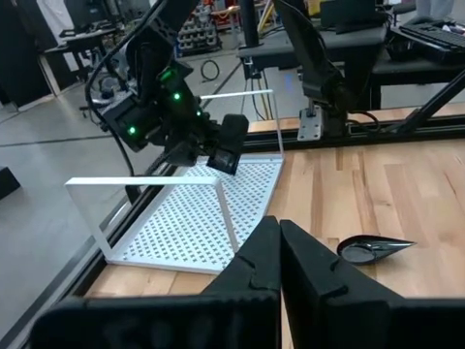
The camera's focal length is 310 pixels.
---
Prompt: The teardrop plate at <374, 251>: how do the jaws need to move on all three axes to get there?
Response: 14.5 centimetres right, 17.3 centimetres down and 25.2 centimetres forward.

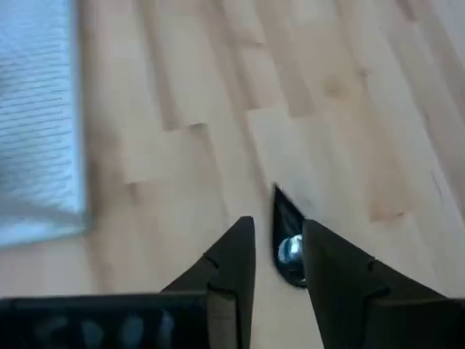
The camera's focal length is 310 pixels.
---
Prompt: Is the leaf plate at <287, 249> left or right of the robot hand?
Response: Right.

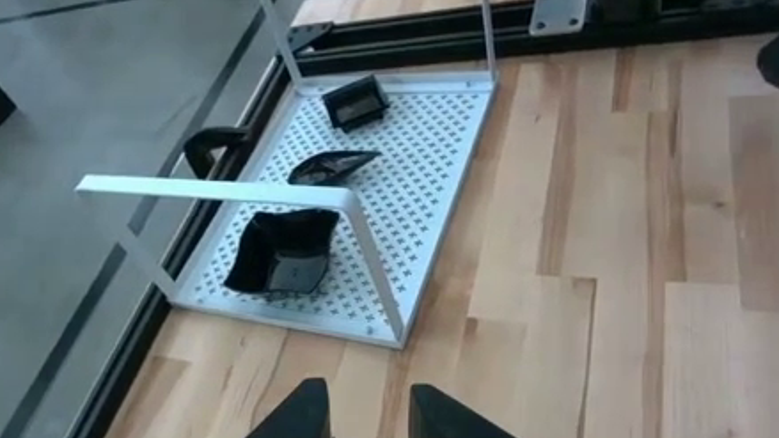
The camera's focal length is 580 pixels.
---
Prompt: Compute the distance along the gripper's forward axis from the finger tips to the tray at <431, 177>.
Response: 43.5 centimetres.

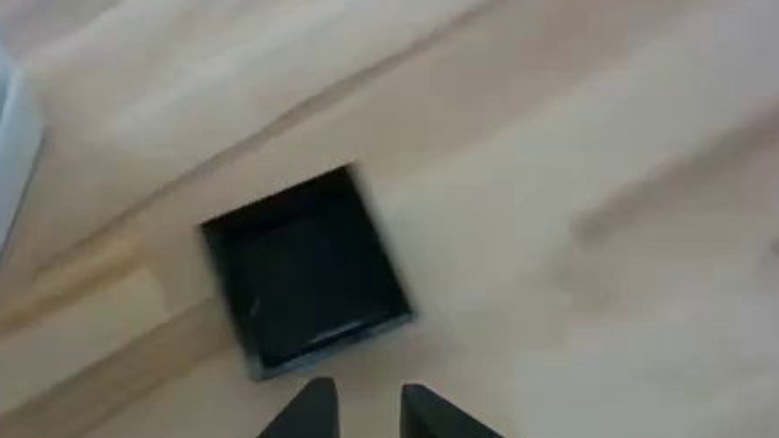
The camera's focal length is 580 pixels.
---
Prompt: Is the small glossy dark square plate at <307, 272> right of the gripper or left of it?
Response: Left.

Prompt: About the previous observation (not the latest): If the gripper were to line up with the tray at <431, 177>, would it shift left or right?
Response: Right.

